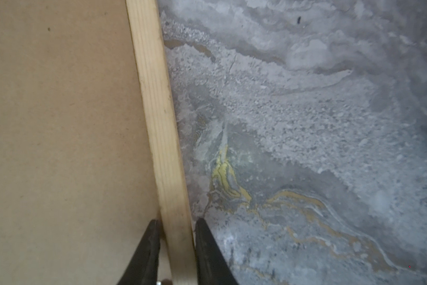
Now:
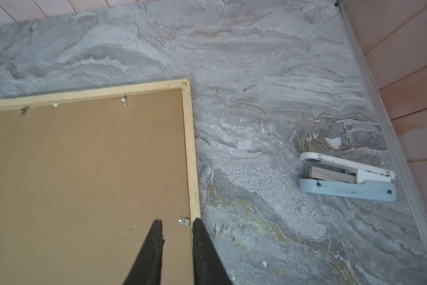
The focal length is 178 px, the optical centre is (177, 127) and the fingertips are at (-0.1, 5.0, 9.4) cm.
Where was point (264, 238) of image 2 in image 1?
[343, 269]
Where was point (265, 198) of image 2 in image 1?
[351, 183]
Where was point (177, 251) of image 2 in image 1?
out of view
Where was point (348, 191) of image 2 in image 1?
out of view
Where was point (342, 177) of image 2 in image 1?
out of view
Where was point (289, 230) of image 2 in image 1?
[400, 248]
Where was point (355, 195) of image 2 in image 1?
out of view
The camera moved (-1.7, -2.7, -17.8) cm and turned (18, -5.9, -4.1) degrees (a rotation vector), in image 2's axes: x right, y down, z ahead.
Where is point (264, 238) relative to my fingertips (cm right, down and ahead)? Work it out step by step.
In image 1: (343, 269)
Lens distortion: small
Corrected for the turn = (343, 269) rotated by (-18, 5.9, 4.1) degrees = (459, 460)
Shift in y = 460 - 238 = 222 px
Pixels from centre = 460 - 127 = 333 px
Depth = (focal length * move down - pixels from centre * move ahead) / shift = (178 * (-2.7) - 333 * (-17.8)) / 222 = (-480.6 - (-5927.4)) / 222 = 5446.8 / 222 = 24.5 cm
Right of the camera ~ 12.2 cm
Down from the camera ~ 14.4 cm
From the fingertips = (right, down, depth) - fingertips = (12.2, 14.4, 24.5) - (-0.1, 5.0, 9.4) = (12.3, 9.4, 15.1) cm
Would the fingertips close on that exact spot? no
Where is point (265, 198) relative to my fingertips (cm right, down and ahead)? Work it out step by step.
In image 1: (351, 183)
Lens distortion: small
Corrected for the turn = (351, 183) rotated by (-18, 5.9, 4.1) degrees = (425, 286)
Shift in x = 425 - 265 = 160 px
Pixels from centre = 425 - 177 = 248 px
Depth = (focal length * move right - pixels from centre * move ahead) / shift = (178 * (-1.7) - 248 * (-17.8)) / 160 = (-302.6 - (-4414.4)) / 160 = 4111.8 / 160 = 25.7 cm
Right of the camera ~ 12.9 cm
Down from the camera ~ 9.6 cm
From the fingertips = (right, down, depth) - fingertips = (12.9, 9.6, 25.7) - (-0.1, 5.0, 9.4) = (13.0, 4.6, 16.3) cm
Would the fingertips close on that exact spot? no
